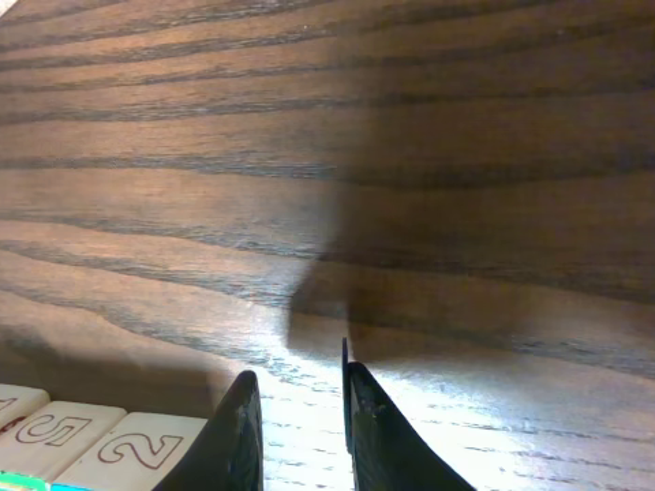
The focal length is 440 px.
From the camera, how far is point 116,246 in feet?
0.380

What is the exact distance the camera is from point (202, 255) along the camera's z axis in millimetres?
110

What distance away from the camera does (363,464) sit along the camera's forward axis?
78mm

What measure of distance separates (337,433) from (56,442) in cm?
7.6

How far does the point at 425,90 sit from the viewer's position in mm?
90

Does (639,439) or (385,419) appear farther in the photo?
(639,439)

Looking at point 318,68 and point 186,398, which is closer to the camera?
point 318,68

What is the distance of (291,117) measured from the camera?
98mm

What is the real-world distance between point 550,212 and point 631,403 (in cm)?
4.3

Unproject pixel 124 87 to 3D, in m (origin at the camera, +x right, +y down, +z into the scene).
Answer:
(-0.050, -0.039, 0.105)

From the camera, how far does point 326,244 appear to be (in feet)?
0.335

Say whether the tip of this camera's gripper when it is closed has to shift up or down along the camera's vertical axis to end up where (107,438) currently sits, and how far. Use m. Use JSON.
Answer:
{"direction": "down", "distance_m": 0.018}

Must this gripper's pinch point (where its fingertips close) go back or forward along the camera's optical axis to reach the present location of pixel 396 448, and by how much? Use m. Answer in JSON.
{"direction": "back", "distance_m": 0.032}

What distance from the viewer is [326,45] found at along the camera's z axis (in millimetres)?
93

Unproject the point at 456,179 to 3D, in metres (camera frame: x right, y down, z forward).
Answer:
(0.026, -0.013, 0.093)

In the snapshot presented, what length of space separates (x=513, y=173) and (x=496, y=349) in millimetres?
37

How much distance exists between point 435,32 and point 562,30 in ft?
0.072

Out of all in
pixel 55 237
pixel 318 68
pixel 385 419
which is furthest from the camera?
pixel 55 237

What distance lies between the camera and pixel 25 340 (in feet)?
0.433

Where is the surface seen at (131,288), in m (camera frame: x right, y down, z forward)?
(-0.054, 0.012, 0.118)

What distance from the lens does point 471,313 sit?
3.85 inches

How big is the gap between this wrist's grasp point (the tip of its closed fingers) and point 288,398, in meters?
0.020

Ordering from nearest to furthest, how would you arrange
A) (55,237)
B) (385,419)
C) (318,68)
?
(385,419) < (318,68) < (55,237)

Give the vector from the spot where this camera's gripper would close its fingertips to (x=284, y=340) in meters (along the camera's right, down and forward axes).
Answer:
(-0.002, -0.011, 0.015)

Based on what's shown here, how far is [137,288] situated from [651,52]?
0.123 m

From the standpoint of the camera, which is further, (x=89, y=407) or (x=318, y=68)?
(x=89, y=407)

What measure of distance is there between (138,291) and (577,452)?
11.1cm
